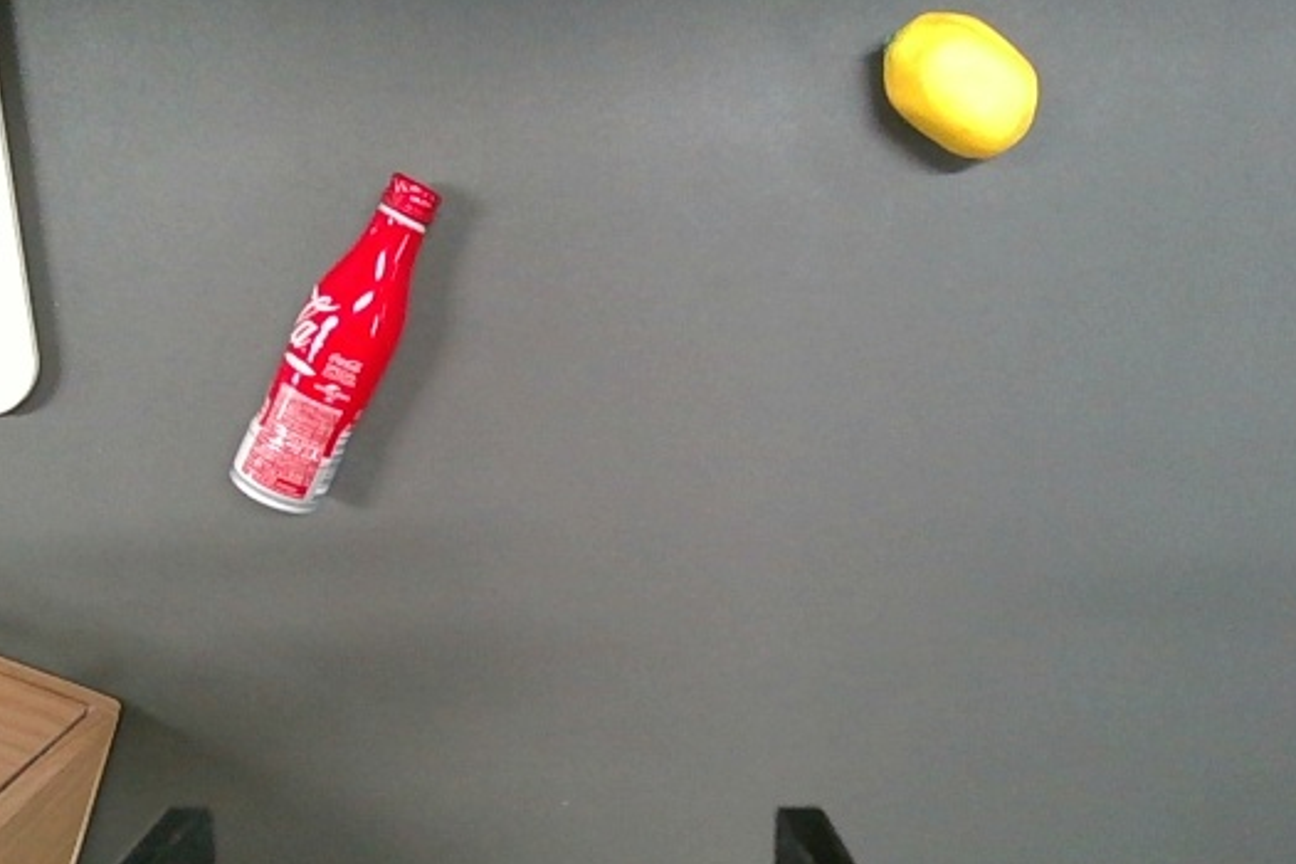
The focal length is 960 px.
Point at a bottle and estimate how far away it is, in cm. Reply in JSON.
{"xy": [344, 339], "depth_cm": 48.8}
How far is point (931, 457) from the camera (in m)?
0.544
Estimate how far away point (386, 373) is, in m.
0.539
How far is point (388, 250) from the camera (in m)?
0.488
